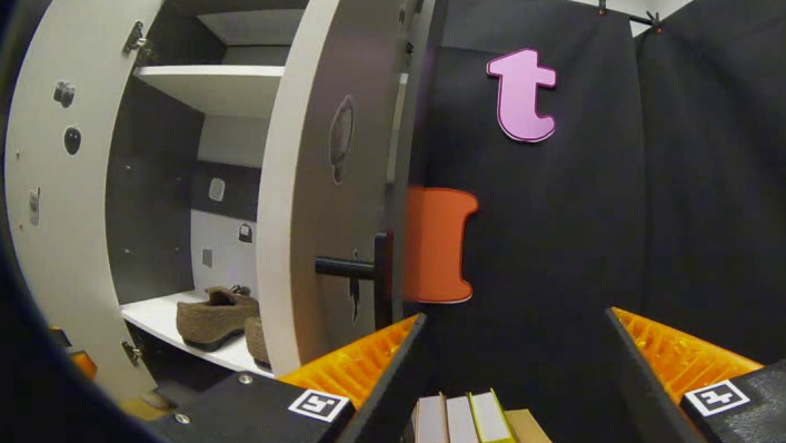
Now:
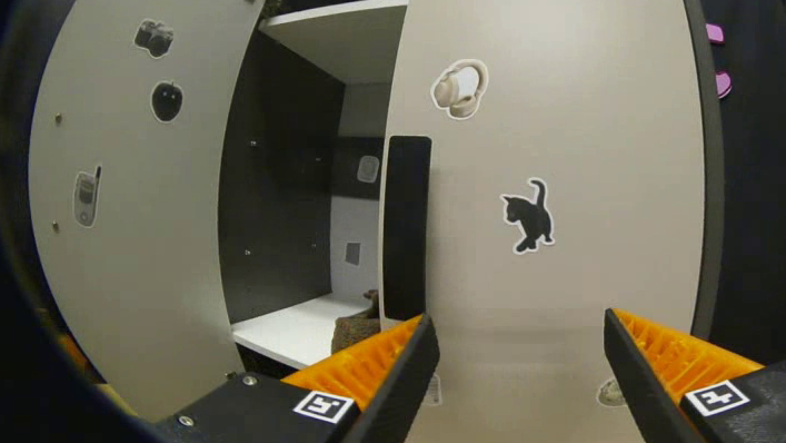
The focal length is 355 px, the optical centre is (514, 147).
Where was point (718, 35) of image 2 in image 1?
[550, 78]
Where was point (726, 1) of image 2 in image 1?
[572, 43]
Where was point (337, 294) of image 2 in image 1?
[198, 290]
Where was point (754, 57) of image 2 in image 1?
[586, 100]
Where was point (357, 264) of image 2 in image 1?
[211, 266]
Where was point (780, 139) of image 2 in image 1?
[600, 181]
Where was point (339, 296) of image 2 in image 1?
[198, 294]
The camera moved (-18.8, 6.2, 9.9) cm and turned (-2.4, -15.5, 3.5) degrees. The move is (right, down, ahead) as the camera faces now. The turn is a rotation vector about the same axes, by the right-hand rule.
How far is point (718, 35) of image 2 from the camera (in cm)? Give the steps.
Same point in image 1: (550, 78)
Lens distortion: too large to triangulate
Depth ≈ 74.4 cm
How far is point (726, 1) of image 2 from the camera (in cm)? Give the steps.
Same point in image 1: (572, 43)
Lens distortion: too large to triangulate
Depth ≈ 76.2 cm
